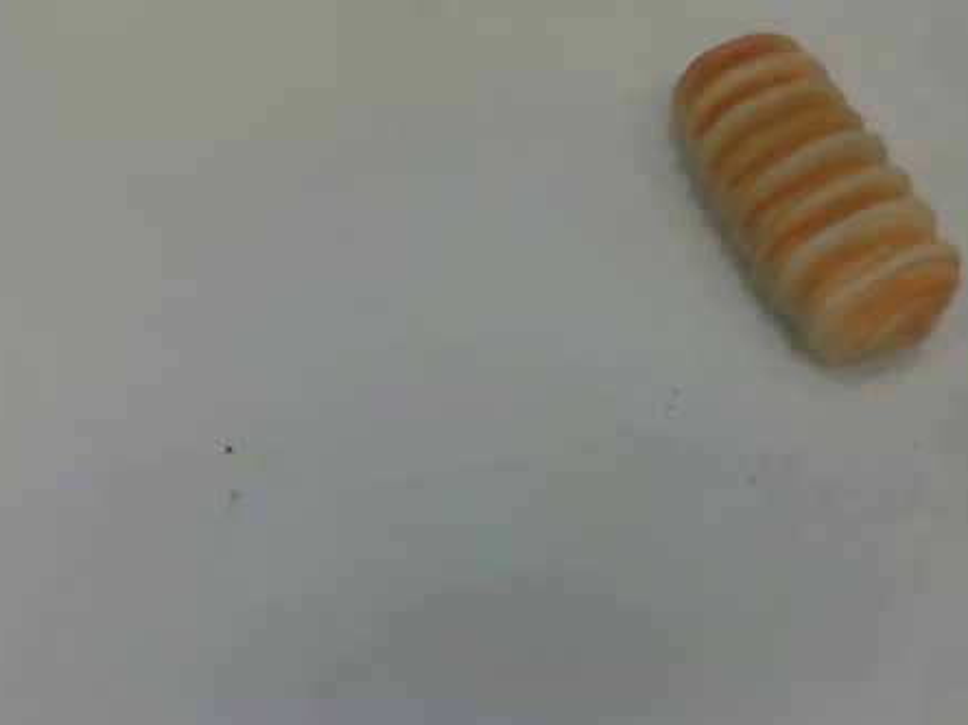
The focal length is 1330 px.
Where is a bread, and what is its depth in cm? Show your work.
Location: (829, 228)
Endpoints: (708, 51), (910, 344)
Apparent span = √((910 − 708)² + (344 − 51)²) = 356 px
True span ≈ 13.9 cm
Depth = focal length × true span ÷ apparent span = 1330 × 13.9 ÷ 356 = 51.9 cm
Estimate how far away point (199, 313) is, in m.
0.53
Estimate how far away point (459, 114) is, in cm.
56.8
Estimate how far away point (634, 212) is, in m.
0.54
